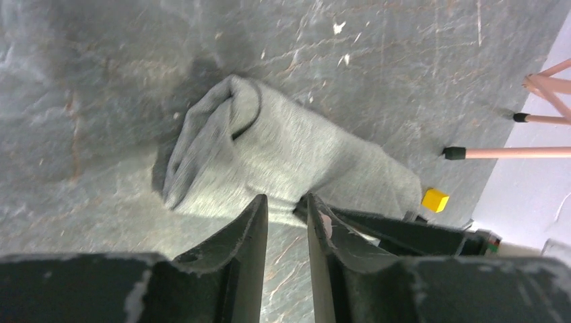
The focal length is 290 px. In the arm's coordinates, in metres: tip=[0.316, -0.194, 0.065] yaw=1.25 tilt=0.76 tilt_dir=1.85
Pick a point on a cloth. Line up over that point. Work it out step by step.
Cloth: at (258, 146)
Going straight down, the gripper lands at: (244, 168)
Offset right in the image ≈ 0.013 m
Offset up in the image ≈ 0.011 m
Image right, in the arm's axes = (cos(yaw), sin(yaw)) = (cos(1.25), sin(1.25)) = (0.315, 0.949)
Image up, in the arm's axes = (-sin(yaw), cos(yaw)) = (-0.949, 0.315)
Move = offset right · image right + offset up · image up = 0.013 · (0.315, 0.949) + 0.011 · (-0.949, 0.315) = (-0.006, 0.016) m
Target = tip + move = (0.316, -0.194) + (-0.006, 0.016) = (0.310, -0.178) m
Distance to move = √((-0.006)² + 0.016²) = 0.017 m
Already lined up (within 0.02 m)? 0.017 < 0.02, so yes
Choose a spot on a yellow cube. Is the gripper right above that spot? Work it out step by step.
Yellow cube: at (435, 200)
Going straight down, the gripper lands at: (244, 168)
Offset right in the image ≈ 0.315 m
Offset up in the image ≈ -0.166 m
Image right, in the arm's axes = (cos(yaw), sin(yaw)) = (cos(1.25), sin(1.25)) = (0.315, 0.949)
Image up, in the arm's axes = (-sin(yaw), cos(yaw)) = (-0.949, 0.315)
Move = offset right · image right + offset up · image up = 0.315 · (0.315, 0.949) + (-0.166) · (-0.949, 0.315) = (0.257, 0.247) m
Target = tip + move = (0.316, -0.194) + (0.257, 0.247) = (0.573, 0.053) m
Distance to move = √(0.257² + 0.247²) = 0.356 m
Lined up (within 0.02 m)? 0.356 ≥ 0.02, so no
